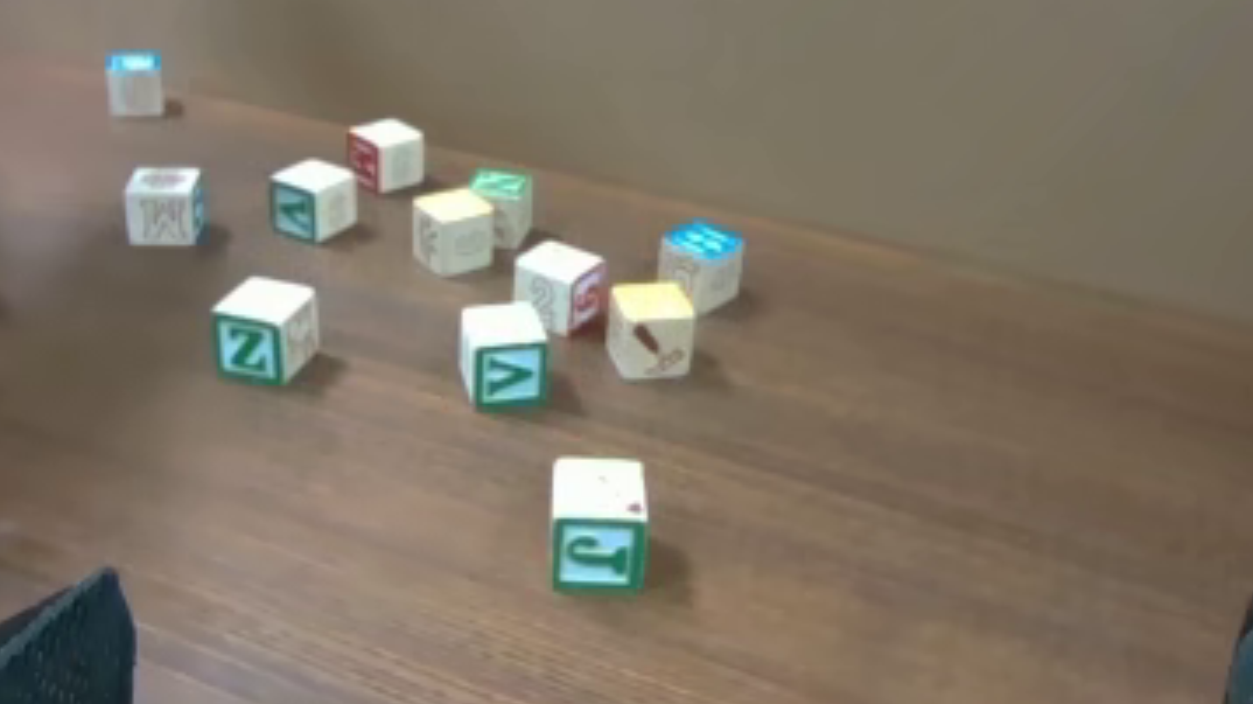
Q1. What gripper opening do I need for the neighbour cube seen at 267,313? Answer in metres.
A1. 0.038 m.

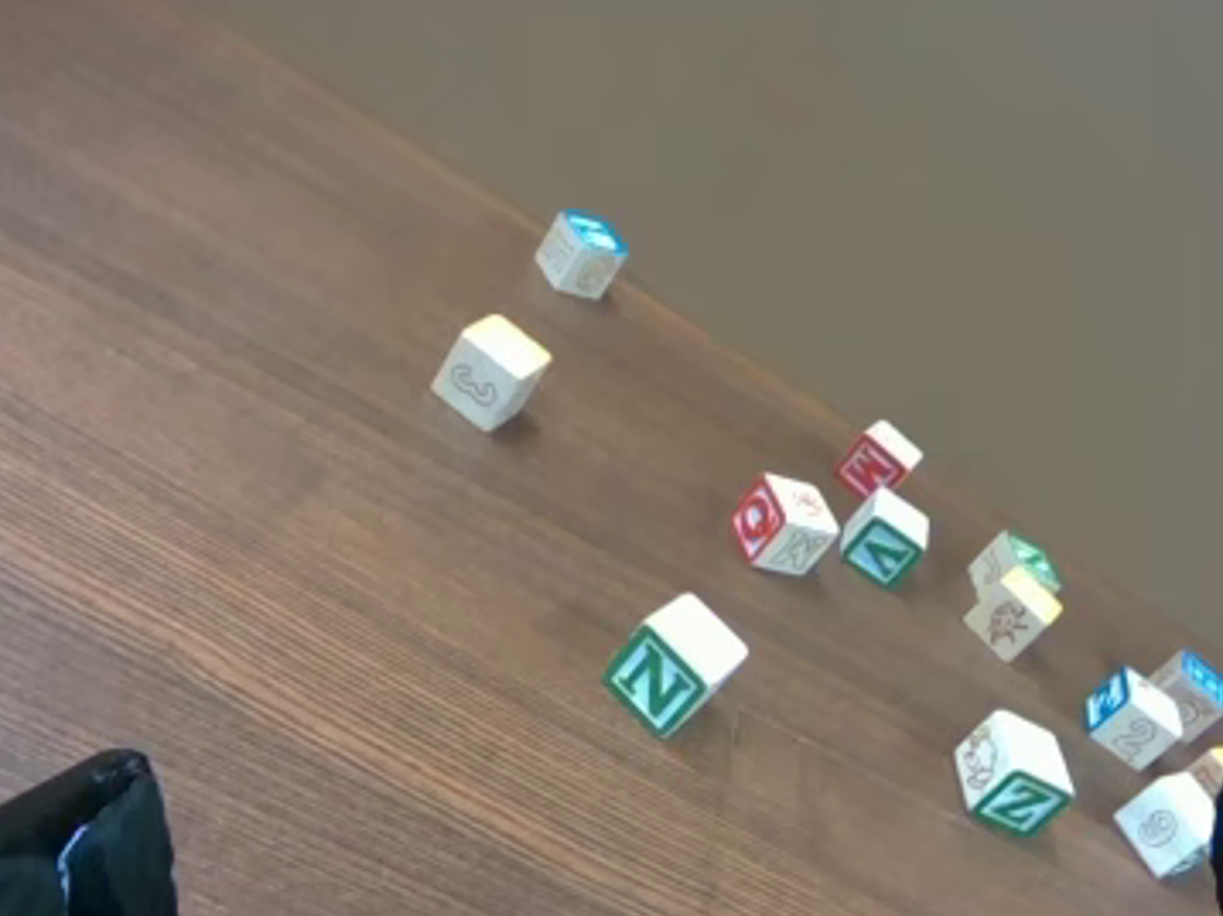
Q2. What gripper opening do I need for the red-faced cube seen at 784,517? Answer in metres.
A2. 0.039 m.

